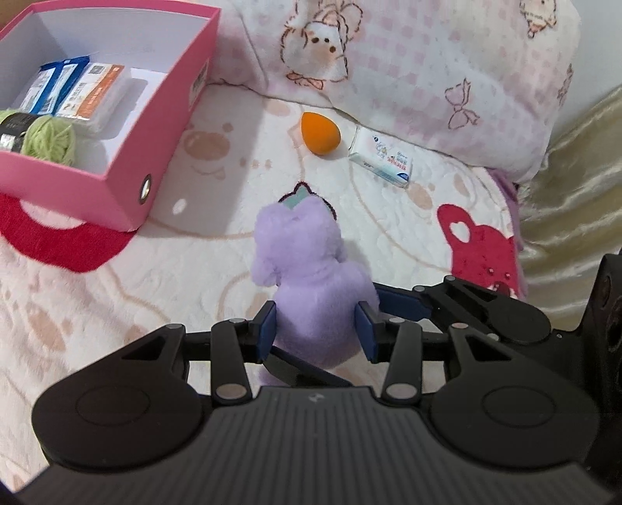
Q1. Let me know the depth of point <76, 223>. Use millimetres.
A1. That's 198 millimetres.

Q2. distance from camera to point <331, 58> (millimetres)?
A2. Depth: 284 millimetres.

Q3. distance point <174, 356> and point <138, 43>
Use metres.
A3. Approximately 0.339 metres.

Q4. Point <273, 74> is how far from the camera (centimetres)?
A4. Close to 29.7 centimetres.

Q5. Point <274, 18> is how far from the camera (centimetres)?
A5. Roughly 24.6 centimetres from the viewpoint.

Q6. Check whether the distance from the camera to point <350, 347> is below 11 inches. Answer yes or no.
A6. Yes.

